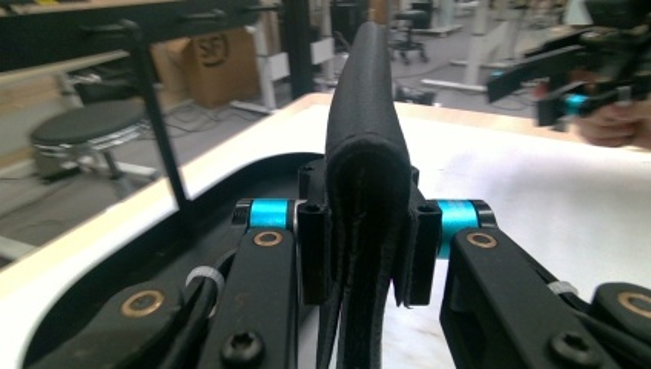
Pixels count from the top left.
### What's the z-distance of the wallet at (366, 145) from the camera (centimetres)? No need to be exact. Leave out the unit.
7

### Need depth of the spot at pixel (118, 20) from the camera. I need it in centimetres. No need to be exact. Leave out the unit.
20

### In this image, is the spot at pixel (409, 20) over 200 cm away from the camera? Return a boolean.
True

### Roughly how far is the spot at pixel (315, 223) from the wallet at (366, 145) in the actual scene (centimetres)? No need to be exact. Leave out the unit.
2

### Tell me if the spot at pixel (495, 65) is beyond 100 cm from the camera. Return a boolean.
True

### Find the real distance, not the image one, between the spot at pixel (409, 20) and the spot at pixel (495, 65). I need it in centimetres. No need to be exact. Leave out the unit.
127

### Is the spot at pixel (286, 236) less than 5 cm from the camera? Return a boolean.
False

